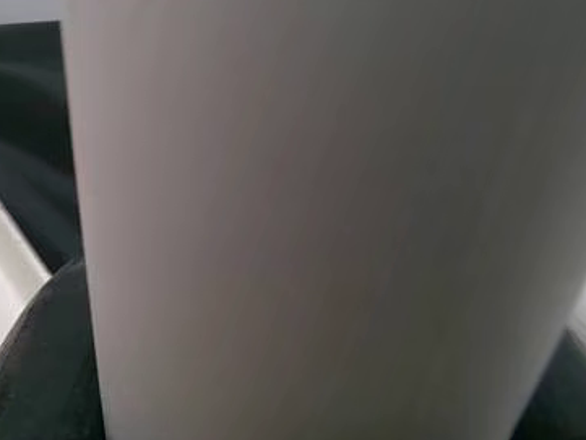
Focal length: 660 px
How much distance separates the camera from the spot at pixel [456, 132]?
2.0 inches
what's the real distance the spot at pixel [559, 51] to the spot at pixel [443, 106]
0.3 inches
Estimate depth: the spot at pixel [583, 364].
2.7 inches
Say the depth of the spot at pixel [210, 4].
1.8 inches
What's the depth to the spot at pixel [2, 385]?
2.3 inches
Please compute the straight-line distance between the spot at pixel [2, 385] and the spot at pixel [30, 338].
0.2 inches
